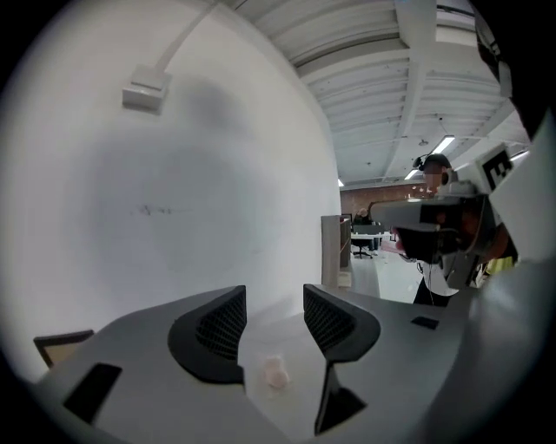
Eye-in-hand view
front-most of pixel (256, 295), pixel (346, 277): pixel (256, 295)
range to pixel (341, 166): 3.533m
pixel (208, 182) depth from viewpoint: 0.283m
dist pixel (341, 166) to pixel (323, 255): 3.662m
